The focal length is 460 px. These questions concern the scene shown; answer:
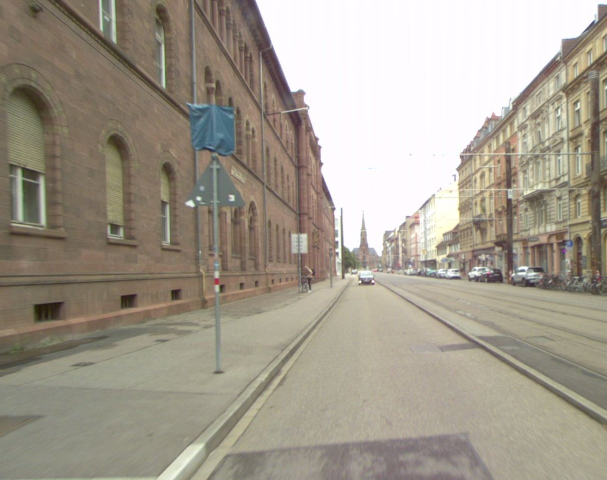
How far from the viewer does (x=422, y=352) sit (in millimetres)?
8746

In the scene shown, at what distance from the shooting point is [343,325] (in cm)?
1409

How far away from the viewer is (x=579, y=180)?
3233 cm

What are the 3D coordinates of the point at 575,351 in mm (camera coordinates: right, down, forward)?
(4952, 2016, 7351)

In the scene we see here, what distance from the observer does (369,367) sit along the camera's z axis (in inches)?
305

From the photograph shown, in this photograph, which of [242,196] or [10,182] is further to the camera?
[242,196]

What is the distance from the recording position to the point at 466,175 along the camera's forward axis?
70.6m

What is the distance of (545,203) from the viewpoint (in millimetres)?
38597

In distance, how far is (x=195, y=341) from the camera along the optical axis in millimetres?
10432

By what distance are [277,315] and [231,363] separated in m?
8.09

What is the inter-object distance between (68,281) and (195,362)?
4178 millimetres

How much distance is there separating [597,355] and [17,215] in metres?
11.3

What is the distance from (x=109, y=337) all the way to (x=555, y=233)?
36.0 metres

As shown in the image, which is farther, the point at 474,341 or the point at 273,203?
the point at 273,203

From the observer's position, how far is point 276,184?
123 feet

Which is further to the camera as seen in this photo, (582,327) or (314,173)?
(314,173)

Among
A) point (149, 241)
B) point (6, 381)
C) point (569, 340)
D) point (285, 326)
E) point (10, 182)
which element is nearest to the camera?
point (6, 381)

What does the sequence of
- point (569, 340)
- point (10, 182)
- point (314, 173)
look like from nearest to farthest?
point (569, 340), point (10, 182), point (314, 173)

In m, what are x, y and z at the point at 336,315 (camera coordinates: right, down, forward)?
(1.40, 2.93, 17.67)

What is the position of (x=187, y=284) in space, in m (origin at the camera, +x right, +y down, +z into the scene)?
(-3.86, 1.65, 17.48)

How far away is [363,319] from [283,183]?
26.7 metres

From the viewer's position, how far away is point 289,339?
1122 centimetres

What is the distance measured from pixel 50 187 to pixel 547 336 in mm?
11060
